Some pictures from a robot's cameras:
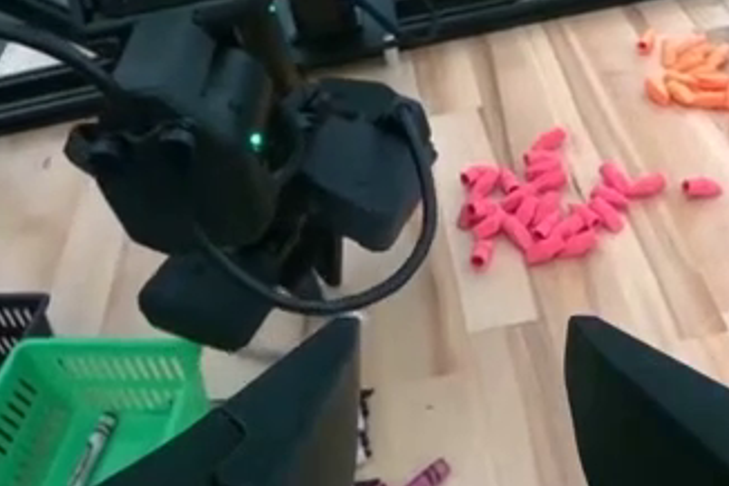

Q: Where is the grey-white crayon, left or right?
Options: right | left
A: left
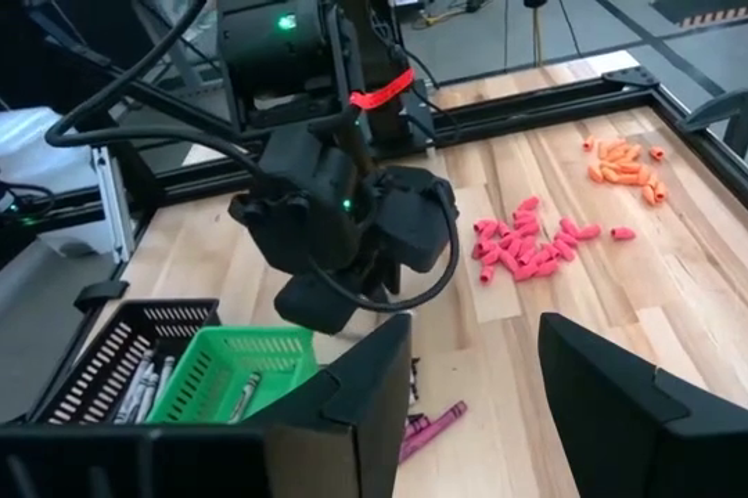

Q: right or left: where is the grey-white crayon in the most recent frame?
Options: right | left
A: left
